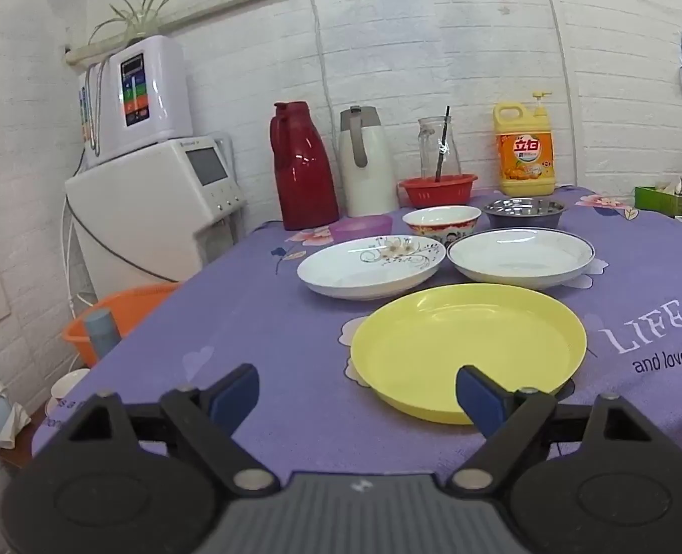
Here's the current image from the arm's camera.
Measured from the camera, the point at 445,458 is 17.8 cm away.
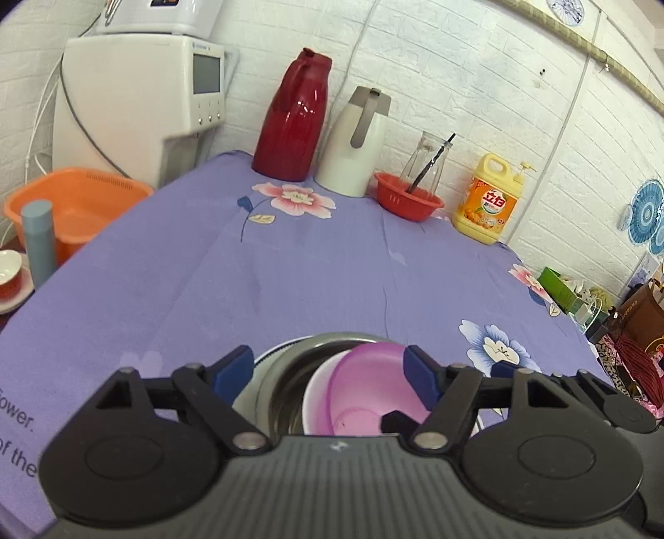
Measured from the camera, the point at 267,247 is 38.4 cm away.
